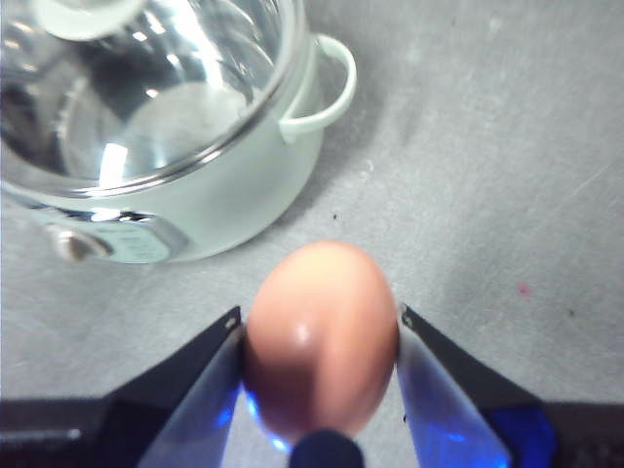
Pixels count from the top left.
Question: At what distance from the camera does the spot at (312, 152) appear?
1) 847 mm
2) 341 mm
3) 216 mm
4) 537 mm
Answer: 2

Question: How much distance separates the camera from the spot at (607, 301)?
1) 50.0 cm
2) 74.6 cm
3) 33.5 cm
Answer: 3

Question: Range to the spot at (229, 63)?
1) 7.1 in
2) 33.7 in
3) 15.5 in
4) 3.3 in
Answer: 3

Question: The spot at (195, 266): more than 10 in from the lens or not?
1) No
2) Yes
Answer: 2

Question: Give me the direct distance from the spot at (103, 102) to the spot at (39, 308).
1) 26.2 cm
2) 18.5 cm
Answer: 2

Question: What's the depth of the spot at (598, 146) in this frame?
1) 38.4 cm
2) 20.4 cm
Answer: 1

